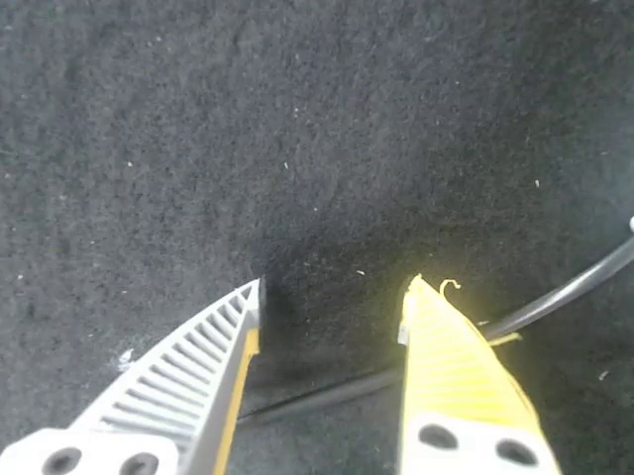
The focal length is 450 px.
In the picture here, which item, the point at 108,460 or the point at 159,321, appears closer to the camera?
the point at 108,460

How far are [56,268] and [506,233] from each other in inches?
4.83

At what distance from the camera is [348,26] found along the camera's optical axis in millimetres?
115

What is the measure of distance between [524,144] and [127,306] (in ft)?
0.380

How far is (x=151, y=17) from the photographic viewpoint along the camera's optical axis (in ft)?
0.373

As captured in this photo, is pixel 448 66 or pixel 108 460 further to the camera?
pixel 448 66

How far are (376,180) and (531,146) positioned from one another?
4.2cm

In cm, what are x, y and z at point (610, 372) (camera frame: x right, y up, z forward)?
(8.7, -4.1, 12.9)

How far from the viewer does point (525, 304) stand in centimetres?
12.6

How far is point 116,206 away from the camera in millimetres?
121

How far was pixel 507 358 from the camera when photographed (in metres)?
0.129

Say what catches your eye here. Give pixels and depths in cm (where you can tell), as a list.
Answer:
- black table (296, 119): 11.8 cm
- black cable (555, 296)

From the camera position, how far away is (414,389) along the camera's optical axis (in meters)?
0.084

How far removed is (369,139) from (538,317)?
6.8cm

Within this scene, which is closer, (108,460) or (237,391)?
(108,460)

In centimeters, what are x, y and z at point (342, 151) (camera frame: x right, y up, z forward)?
(1.0, 2.1, 11.9)

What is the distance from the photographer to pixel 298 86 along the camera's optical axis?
11.7cm

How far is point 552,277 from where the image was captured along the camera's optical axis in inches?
4.93
